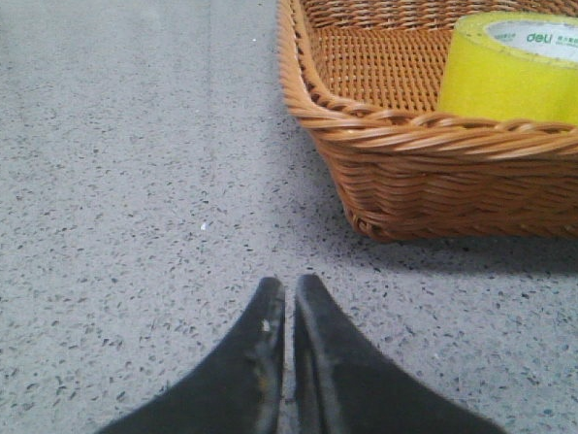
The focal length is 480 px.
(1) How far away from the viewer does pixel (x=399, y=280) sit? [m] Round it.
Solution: 0.19 m
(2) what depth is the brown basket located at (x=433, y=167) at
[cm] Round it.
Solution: 16 cm
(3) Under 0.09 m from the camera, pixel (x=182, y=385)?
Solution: yes
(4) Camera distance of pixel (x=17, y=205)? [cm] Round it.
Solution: 22 cm
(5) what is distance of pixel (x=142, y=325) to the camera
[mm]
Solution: 168 mm
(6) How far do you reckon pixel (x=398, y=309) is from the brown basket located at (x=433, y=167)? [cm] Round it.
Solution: 5 cm
